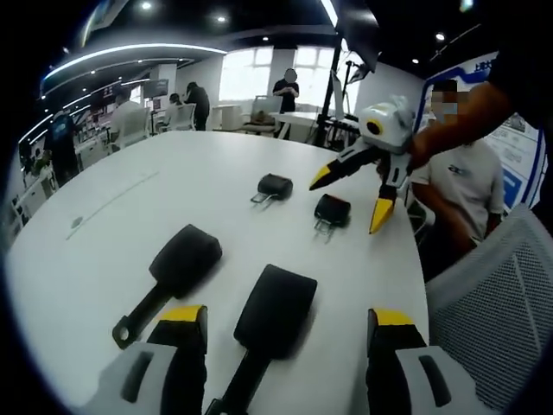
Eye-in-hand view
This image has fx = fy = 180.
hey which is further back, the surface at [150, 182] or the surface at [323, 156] The surface at [323, 156]
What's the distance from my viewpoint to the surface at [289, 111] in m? 2.349 m
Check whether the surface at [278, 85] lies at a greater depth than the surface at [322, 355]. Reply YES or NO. YES
